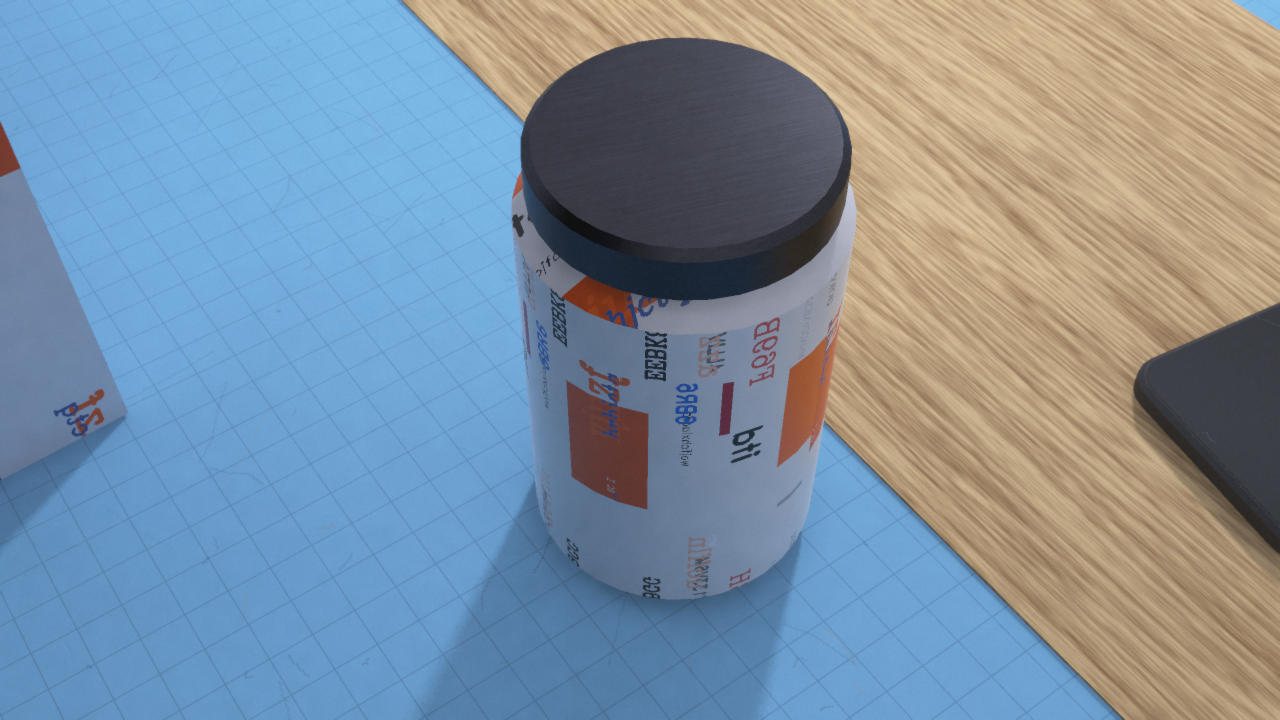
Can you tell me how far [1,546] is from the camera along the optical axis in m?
0.393

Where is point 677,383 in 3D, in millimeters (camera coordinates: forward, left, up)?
(307, -8, -5)

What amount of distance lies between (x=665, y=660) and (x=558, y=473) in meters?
0.058

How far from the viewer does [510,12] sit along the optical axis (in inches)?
21.37

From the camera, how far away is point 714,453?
0.328 metres

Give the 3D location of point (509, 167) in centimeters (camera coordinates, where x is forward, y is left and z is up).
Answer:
(49.0, 4.4, 6.5)

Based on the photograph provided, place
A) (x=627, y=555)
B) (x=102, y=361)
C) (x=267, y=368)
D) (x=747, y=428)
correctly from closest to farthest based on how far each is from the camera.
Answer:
(x=747, y=428) < (x=627, y=555) < (x=102, y=361) < (x=267, y=368)

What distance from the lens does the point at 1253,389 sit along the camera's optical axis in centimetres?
41.7

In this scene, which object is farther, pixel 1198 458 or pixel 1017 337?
pixel 1017 337

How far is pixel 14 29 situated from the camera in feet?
1.762

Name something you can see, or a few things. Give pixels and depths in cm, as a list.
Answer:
- jar (680, 308): 29.4 cm

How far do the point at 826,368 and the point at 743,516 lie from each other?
0.044 m

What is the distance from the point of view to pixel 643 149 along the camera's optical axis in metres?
0.301

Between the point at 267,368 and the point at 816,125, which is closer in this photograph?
the point at 816,125

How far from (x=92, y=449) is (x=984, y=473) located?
0.254 meters

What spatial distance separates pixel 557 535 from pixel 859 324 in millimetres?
123

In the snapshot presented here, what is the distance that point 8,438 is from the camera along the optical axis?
1.305 ft

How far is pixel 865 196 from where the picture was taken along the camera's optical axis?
480mm
